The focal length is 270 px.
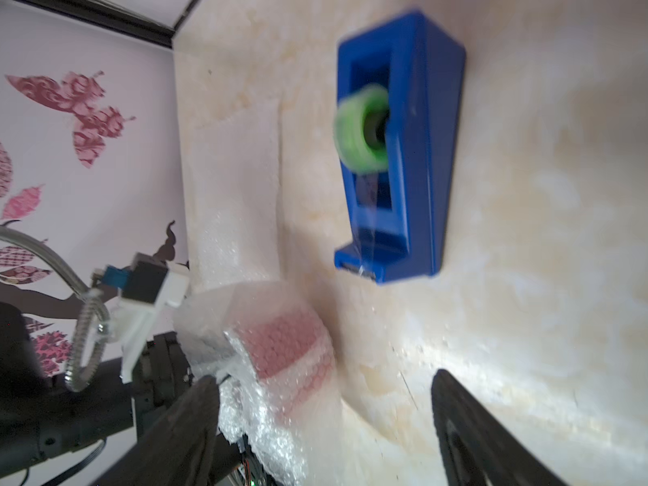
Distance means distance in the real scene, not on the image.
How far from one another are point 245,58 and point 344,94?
0.287 m

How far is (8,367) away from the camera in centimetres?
17.5

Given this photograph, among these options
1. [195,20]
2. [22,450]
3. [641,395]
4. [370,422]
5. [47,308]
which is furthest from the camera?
[47,308]

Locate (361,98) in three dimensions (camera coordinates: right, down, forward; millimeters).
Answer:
(22, -82, 162)

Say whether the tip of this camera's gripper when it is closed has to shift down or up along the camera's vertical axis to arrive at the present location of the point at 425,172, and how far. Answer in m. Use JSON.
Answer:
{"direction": "up", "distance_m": 0.090}

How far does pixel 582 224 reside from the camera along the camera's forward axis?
15.1cm

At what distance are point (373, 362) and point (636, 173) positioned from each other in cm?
22.5

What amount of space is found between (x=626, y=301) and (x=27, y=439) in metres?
0.386

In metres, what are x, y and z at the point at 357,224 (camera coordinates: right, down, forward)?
(0.025, -0.013, 0.202)

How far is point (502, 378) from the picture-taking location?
0.189 metres

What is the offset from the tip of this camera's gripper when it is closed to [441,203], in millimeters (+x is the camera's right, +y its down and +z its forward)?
(81, -74, 92)

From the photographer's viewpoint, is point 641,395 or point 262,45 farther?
point 262,45

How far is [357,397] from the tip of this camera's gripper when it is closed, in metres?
0.226

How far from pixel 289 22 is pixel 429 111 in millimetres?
244

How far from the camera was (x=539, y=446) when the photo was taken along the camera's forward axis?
178 mm

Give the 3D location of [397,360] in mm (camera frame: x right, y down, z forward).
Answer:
(67, 100, 251)

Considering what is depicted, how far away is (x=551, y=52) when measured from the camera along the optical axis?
0.151m

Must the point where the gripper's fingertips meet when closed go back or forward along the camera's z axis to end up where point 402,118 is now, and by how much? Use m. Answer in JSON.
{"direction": "forward", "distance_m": 0.054}

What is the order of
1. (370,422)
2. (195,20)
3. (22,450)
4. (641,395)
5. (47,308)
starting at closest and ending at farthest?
(641,395) < (22,450) < (370,422) < (195,20) < (47,308)

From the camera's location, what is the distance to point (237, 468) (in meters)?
0.500

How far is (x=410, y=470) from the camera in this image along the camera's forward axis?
25.4 centimetres

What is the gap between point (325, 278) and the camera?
31.1 cm

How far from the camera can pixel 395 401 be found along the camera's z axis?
258mm

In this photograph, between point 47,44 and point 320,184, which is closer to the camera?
point 320,184

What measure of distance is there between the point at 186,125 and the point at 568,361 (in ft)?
2.225

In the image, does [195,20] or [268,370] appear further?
[195,20]

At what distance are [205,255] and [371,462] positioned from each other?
0.434m
